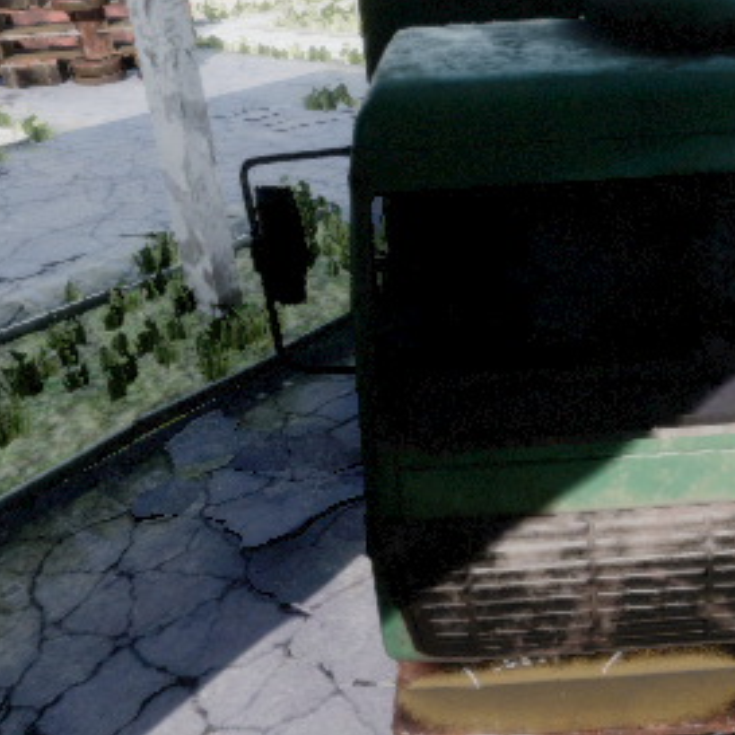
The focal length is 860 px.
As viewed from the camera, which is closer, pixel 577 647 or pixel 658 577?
pixel 658 577

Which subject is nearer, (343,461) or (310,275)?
(343,461)

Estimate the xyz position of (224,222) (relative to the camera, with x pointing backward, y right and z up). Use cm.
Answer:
(-989, -151, 165)

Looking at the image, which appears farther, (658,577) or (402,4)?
(402,4)

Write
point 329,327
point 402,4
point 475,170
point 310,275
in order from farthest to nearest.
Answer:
point 310,275
point 329,327
point 402,4
point 475,170

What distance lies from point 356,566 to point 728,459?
12.4 ft

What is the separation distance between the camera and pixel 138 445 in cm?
829

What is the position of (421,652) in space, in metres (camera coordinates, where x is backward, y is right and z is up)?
(-3.53, 0.24, -1.04)

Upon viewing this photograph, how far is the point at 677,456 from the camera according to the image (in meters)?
3.04

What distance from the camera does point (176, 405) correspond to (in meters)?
8.54

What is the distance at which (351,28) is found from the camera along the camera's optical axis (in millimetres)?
29314

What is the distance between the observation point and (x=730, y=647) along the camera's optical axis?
3.54 metres

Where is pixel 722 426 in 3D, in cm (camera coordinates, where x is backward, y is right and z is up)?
(-299, 127, -22)

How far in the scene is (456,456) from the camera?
3184 mm

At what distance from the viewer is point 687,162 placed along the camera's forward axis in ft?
9.33

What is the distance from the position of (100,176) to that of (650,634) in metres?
14.6

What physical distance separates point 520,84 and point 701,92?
662mm

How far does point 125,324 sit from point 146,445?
8.66ft

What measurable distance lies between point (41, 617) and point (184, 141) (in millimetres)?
4731

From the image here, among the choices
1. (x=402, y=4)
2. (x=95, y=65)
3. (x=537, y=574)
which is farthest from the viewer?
(x=95, y=65)

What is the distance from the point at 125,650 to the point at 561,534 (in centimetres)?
390

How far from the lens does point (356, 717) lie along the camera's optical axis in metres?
5.46

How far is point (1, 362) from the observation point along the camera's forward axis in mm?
10102
